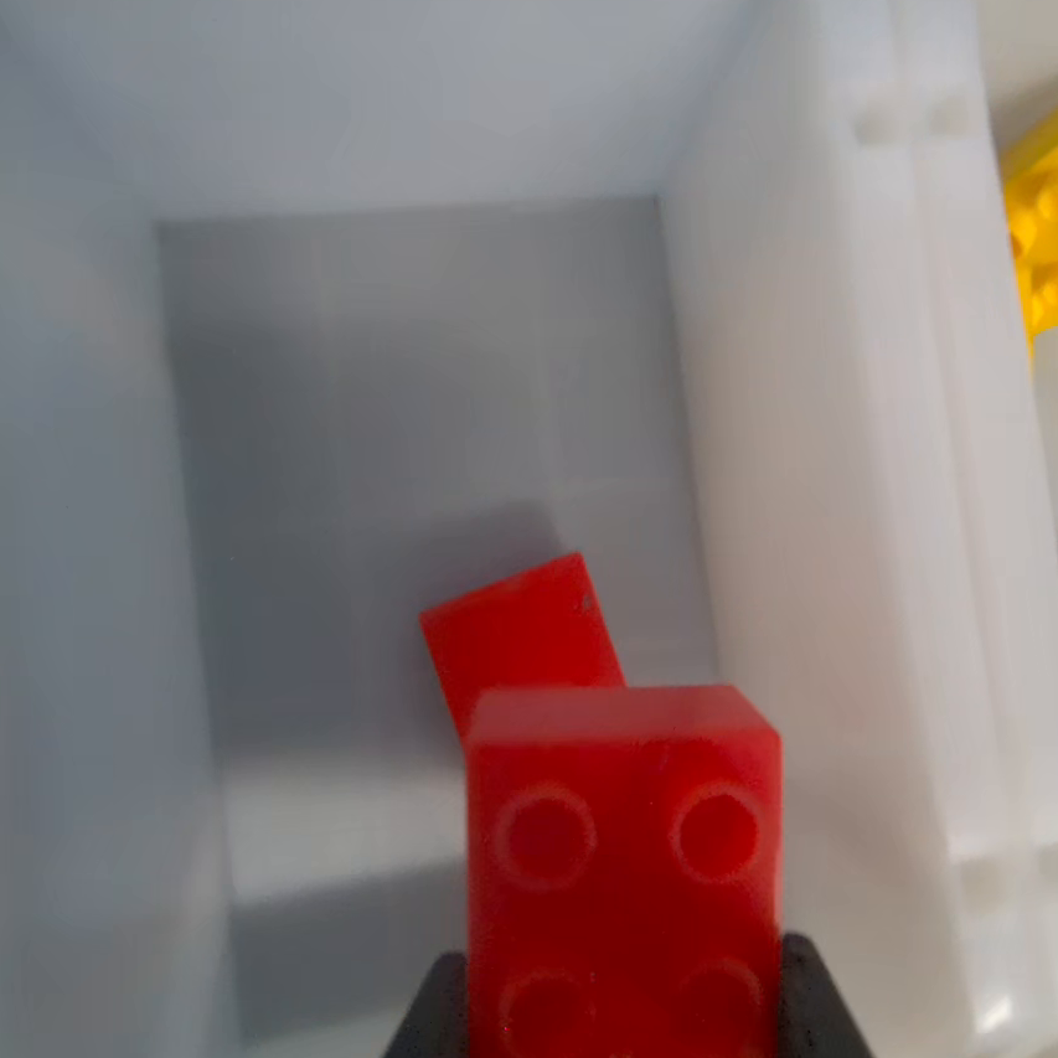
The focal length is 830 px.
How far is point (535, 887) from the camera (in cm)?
7.6
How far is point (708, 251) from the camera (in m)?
0.154
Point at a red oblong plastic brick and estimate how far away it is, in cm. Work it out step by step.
Pixel: (617, 782)
Edges: (470, 929), (778, 929)
Span in the image = 778 - 470 = 308 px
Real span ≈ 2.8 cm
Distance from the camera = focal length * real span / span in the image = 830 * 2.8 / 308 = 7.5 cm
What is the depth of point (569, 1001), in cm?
7.6
